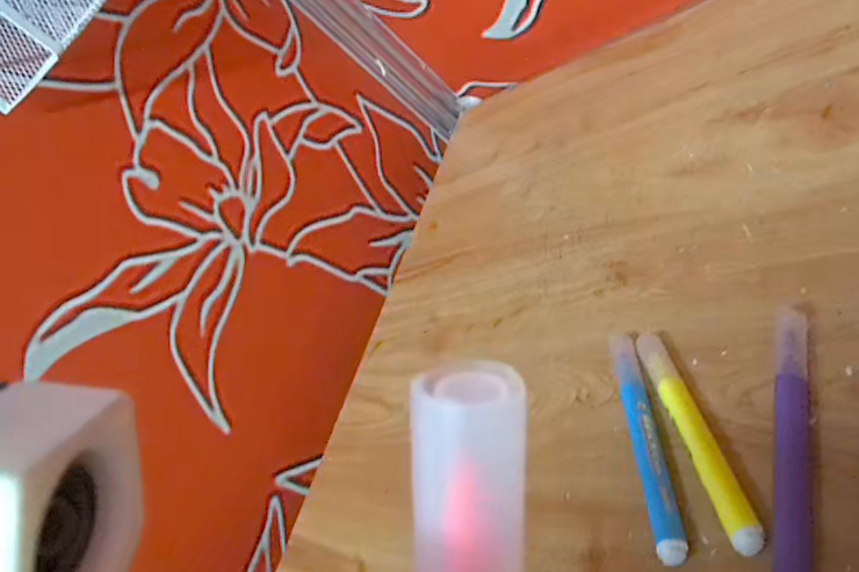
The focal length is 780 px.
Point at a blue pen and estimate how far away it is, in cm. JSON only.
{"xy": [655, 477], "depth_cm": 40.4}
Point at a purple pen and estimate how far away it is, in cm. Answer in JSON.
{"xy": [794, 404], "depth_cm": 37.2}
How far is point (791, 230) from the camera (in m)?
0.45
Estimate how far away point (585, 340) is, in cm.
51.7
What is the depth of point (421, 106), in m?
0.89
